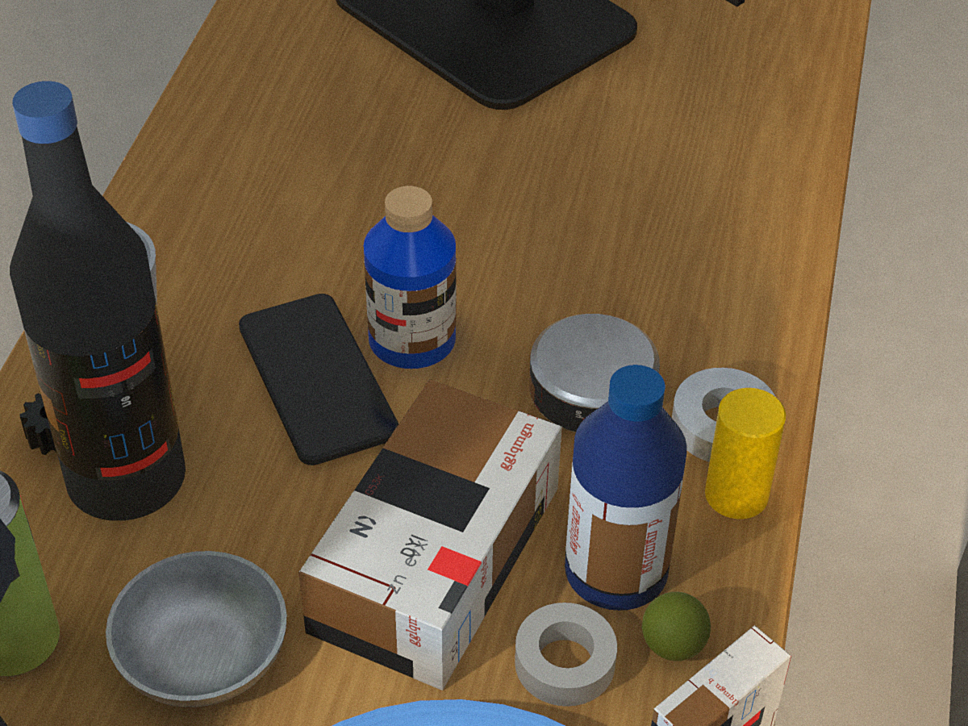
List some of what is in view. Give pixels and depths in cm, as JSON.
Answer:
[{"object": "bowl", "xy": [197, 628], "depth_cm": 100.8}, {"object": "bottle", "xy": [624, 494], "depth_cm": 94.5}]

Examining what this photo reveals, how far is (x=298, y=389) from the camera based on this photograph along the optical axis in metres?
1.13

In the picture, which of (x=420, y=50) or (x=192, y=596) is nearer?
(x=192, y=596)

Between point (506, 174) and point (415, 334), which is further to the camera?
point (506, 174)

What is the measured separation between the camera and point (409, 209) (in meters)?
1.08

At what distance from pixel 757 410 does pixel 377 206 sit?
373mm

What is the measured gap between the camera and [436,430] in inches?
40.91

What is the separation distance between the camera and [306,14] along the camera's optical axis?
1.44m

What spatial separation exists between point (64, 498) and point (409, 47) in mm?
505

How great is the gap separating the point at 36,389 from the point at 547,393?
342mm

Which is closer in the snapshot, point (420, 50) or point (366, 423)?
point (366, 423)

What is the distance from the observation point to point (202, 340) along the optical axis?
3.853 feet

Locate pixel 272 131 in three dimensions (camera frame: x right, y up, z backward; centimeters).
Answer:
(-16.5, 18.0, -132.9)

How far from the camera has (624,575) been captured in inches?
39.35

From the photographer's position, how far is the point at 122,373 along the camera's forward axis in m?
0.98

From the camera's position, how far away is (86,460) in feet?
3.37

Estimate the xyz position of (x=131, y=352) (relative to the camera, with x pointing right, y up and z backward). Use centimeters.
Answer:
(-20.0, 0.6, -97.1)

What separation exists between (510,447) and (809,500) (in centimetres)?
129.1
